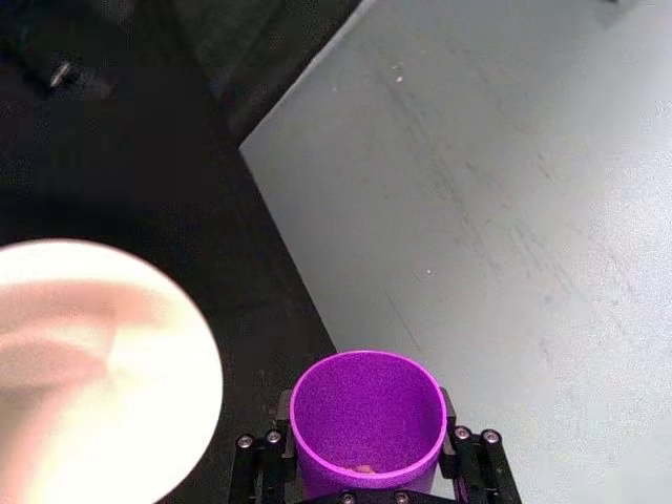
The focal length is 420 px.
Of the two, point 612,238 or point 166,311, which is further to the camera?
point 612,238

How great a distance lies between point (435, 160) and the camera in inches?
27.55

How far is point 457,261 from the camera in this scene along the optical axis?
678 mm

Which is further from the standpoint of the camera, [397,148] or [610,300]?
[397,148]

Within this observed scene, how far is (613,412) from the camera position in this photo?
1.836 feet

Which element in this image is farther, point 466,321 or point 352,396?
point 466,321

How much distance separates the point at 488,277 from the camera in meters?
0.651

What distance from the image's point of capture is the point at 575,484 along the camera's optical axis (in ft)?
1.912

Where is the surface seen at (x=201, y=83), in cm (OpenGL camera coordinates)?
(-18.5, 23.4, -56.8)

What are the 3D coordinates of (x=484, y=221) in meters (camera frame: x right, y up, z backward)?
(0.237, 0.050, -0.656)

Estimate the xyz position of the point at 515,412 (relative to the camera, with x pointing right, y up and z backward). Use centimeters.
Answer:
(27.5, -24.4, -62.8)

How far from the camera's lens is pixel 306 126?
2.783 ft

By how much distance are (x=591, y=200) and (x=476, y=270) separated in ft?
0.622

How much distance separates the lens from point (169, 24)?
0.595 metres

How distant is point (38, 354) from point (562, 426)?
0.643 metres

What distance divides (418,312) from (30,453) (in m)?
0.586

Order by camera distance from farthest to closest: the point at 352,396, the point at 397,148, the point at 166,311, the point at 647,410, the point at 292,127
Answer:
the point at 292,127, the point at 397,148, the point at 647,410, the point at 166,311, the point at 352,396

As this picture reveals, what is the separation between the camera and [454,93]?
68.5 centimetres

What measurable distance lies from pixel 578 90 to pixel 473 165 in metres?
0.174

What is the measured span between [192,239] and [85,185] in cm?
10.0

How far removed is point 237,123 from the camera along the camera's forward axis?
34.21 inches

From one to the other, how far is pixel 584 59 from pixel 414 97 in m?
0.257

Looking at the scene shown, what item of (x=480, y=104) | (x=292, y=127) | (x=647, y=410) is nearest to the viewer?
(x=647, y=410)
